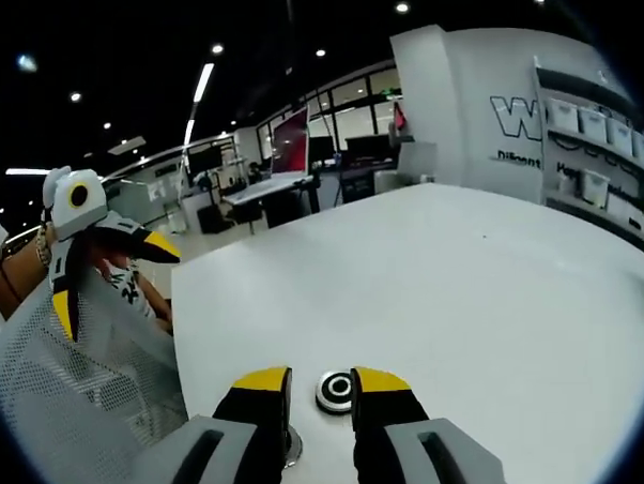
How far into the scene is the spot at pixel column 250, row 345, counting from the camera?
23.7 cm
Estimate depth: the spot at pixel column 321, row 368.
19.8 cm
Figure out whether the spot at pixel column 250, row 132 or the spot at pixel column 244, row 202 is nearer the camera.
The spot at pixel column 244, row 202
